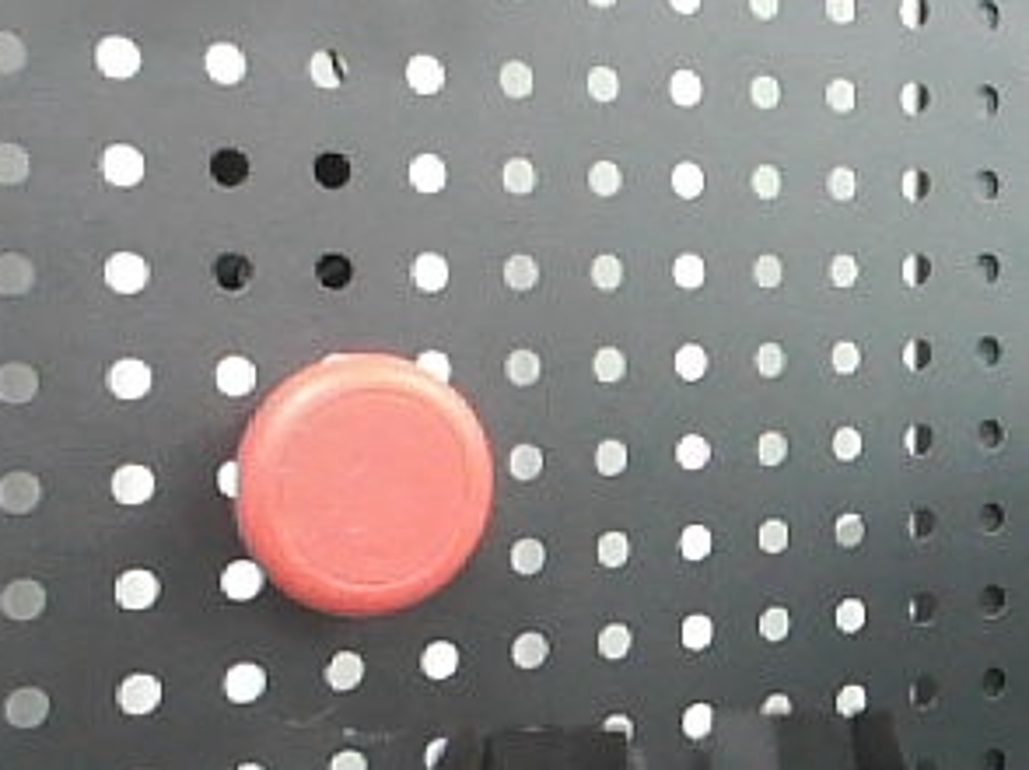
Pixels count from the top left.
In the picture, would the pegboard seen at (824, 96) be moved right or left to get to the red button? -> Left.
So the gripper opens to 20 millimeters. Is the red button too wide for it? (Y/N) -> Y.
